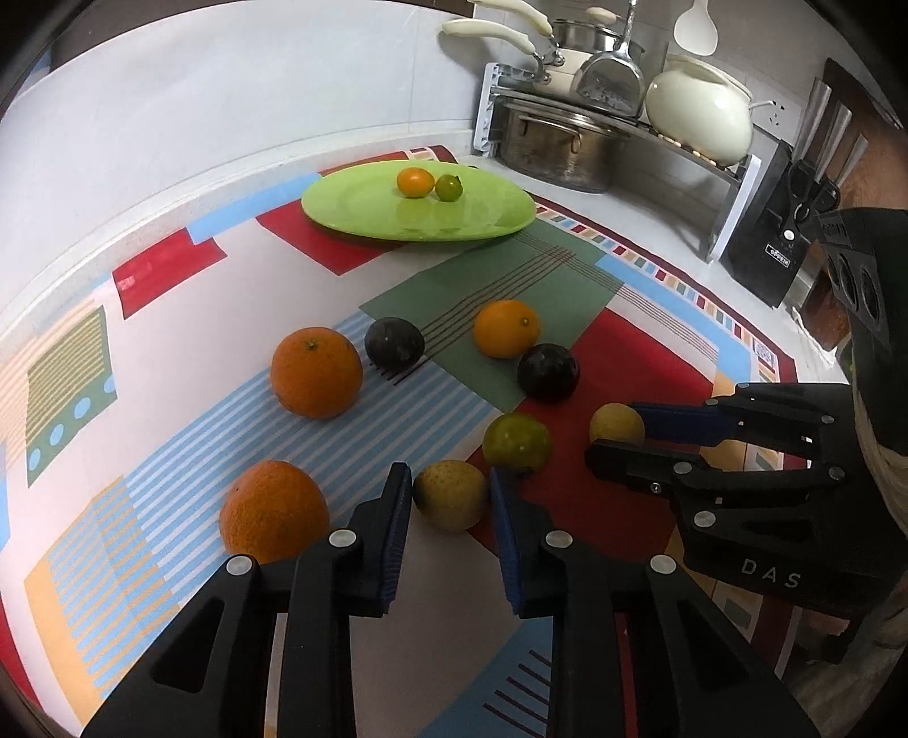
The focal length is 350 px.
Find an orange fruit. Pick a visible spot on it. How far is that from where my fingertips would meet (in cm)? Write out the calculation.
Where the fingertips would meet: at (449, 476), depth ≈ 13.1 cm
Orange fruit: at (505, 326), depth ≈ 16.2 cm
Ahead = object depth - fingertip depth = 16.2 - 13.1 = 3.1 cm
Right of the fingertips ≈ 2.7 cm
Down from the fingertips ≈ -6.2 cm
Straight-line distance = √(ahead² + right² + down²) = √(3.1² + 2.7² + (-6.2)²) = 7.4 cm
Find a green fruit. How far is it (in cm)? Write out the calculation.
Location: (518, 441)
Edge pixels: (484, 435), (551, 447)
Size in pixels = √((551 - 484)² + (447 - 435)²) = 68 px
Actual size ≈ 2.7 cm
Depth = focal length × actual size / size in pixels = 350 × 2.7 / 68 = 13.9 cm
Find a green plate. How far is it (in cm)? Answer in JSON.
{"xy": [361, 201], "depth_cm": 29.4}
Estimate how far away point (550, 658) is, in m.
0.10
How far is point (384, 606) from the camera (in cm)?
6.3
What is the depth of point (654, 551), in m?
0.12
